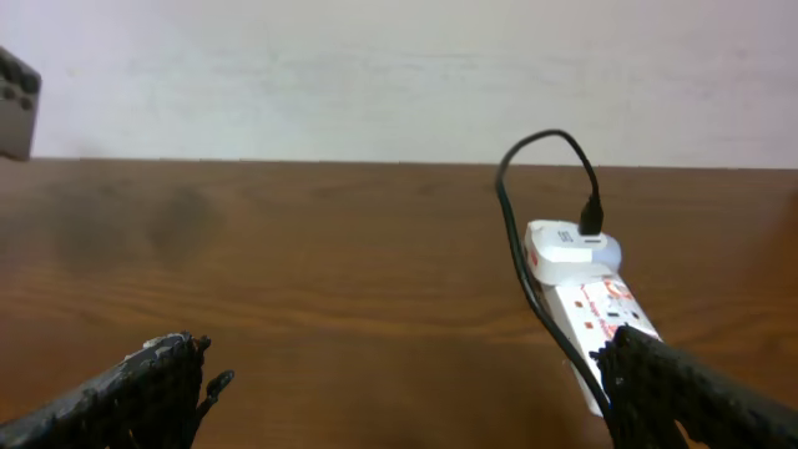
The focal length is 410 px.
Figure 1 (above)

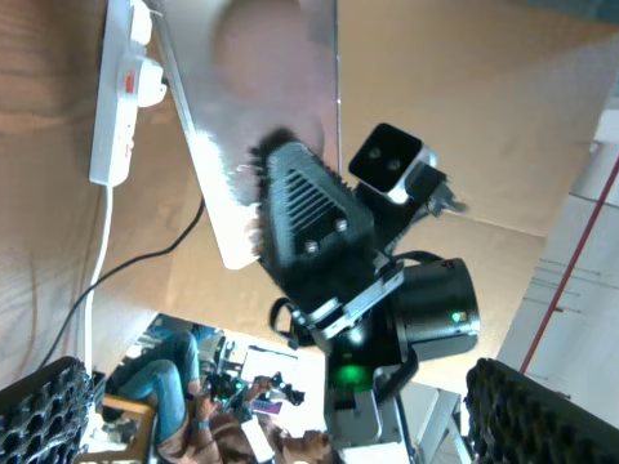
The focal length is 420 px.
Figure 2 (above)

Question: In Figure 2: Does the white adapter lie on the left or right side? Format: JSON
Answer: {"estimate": "left"}

